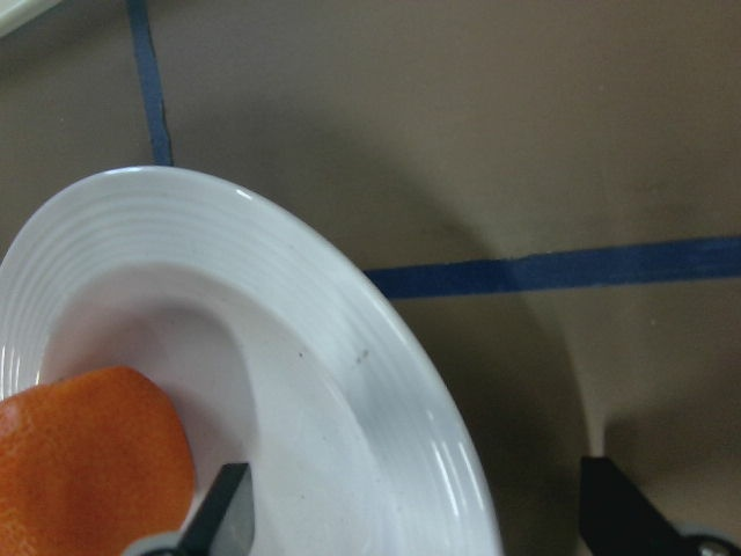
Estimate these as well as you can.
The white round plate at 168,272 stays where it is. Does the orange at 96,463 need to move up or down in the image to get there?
up

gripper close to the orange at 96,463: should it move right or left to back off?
right

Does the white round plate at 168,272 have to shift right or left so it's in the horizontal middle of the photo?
right

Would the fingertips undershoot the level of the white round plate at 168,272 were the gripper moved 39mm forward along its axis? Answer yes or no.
no

